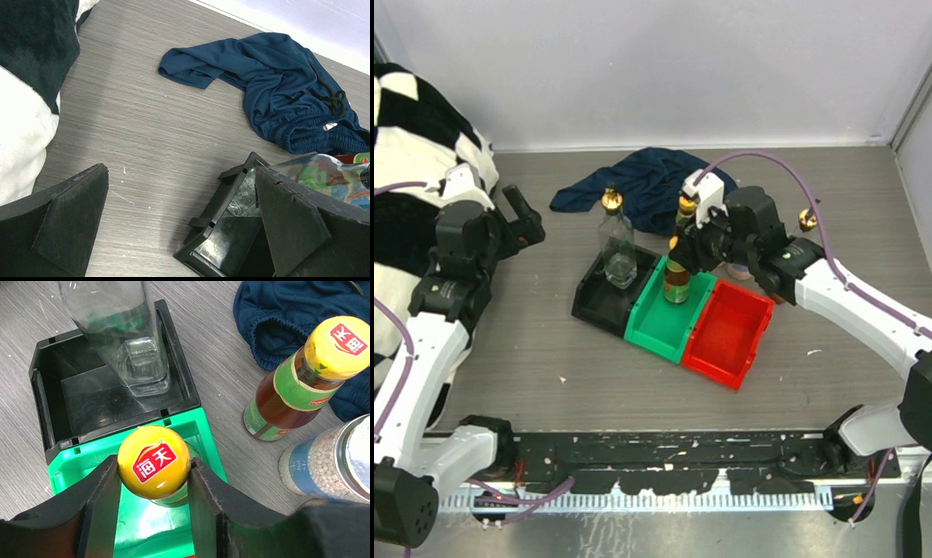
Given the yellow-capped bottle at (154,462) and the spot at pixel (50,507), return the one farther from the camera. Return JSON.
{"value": "yellow-capped bottle at (154,462)"}
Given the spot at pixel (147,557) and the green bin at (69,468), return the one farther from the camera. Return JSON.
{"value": "green bin at (69,468)"}
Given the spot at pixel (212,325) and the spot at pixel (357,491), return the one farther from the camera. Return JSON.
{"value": "spot at pixel (212,325)"}
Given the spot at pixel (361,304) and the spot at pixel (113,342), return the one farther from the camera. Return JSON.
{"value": "spot at pixel (361,304)"}
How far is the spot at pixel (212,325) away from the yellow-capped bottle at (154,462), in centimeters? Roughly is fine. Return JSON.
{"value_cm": 29}
